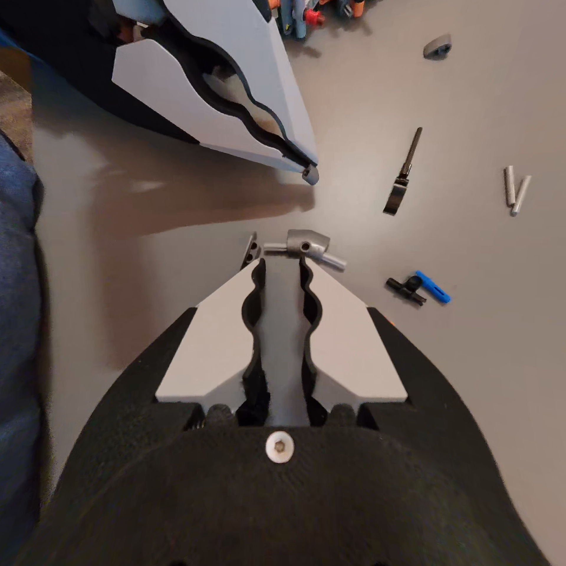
Input: Identify the one closer to the camera: the point at 296,62 or the point at 209,105.
Output: The point at 209,105
Input: Identify the one closer to the camera: the point at 543,463 or the point at 330,306.
Output: The point at 330,306
Input: Identify the one closer to the camera: the point at 535,238 or the point at 84,2.
Output: The point at 84,2
Input: Depth estimate for the grey angled connector seen at 306,244, please. Measure in cm. Round it.
Output: 16 centimeters
Input: Along the viewing direction, how far away is the point at 95,399, in cm? Round it.
Output: 16 centimeters
